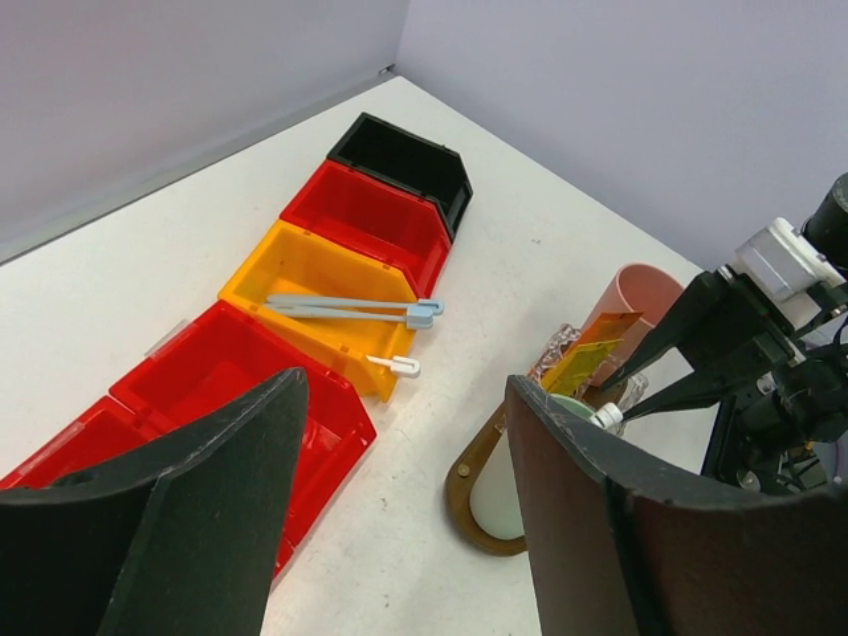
Test item: indicate whether the yellow bin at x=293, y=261 is located left or right of the gripper.
left
How far is it, along the gripper's heading, from the fingertips to the yellow bin (cm)? Just the number.
32.5
